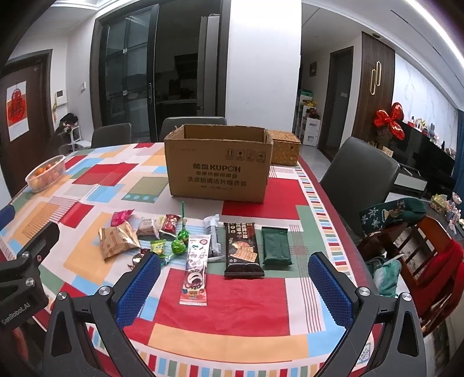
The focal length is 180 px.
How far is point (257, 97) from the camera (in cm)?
130.2
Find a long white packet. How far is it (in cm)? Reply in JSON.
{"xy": [195, 268], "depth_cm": 25.5}
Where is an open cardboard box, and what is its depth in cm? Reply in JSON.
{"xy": [218, 168], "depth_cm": 37.3}
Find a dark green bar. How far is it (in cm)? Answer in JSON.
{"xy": [275, 245], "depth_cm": 30.7}
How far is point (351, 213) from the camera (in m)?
0.661
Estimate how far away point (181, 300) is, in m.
0.220
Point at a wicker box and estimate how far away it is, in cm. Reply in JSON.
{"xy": [284, 146], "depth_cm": 58.8}
